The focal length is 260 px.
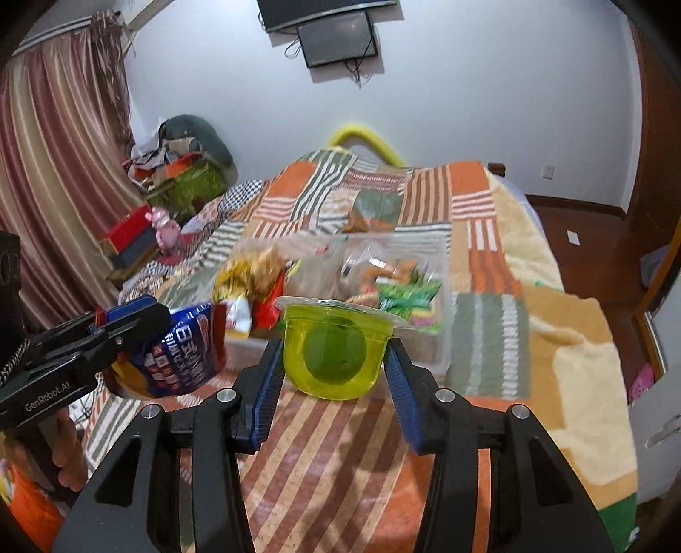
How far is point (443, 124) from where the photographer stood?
1.210 meters

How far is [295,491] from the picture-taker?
0.161 m

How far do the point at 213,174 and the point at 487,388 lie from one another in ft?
6.308

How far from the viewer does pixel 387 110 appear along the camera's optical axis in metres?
1.239

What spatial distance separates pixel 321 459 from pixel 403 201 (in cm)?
56.3

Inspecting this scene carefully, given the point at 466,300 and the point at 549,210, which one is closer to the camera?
the point at 466,300

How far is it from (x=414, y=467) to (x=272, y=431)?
0.127 meters

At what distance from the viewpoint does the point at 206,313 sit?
15.8 centimetres

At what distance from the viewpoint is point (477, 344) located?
8.89 inches

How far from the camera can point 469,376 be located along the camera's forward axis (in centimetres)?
20.7

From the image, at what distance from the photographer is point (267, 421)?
0.261ft

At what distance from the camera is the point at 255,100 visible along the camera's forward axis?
51.87 inches

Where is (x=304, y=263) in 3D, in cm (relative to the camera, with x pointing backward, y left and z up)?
(-24.2, 2.6, 1.7)

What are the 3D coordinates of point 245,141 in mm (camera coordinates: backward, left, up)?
(-1542, 595, 957)

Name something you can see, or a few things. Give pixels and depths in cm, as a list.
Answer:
- green jelly cup (336, 345): 9.9 cm
- bin (442, 335): 17.2 cm

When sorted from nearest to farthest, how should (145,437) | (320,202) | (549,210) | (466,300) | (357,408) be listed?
(145,437) < (357,408) < (466,300) < (320,202) < (549,210)

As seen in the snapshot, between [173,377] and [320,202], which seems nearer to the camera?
[173,377]

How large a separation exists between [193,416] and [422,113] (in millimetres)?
1601
